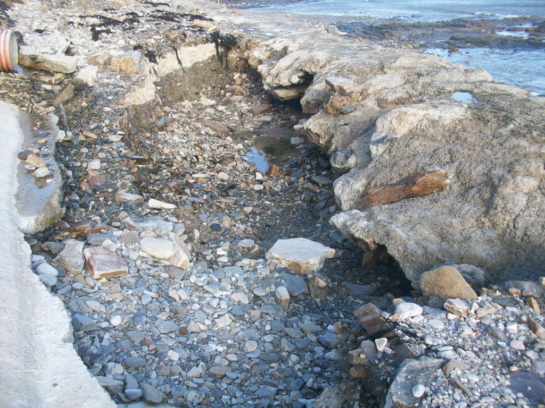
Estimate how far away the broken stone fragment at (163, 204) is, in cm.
491.8
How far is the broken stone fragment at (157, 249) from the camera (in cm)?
372.9
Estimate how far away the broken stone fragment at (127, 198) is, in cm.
485.5
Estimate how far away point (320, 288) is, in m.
3.64
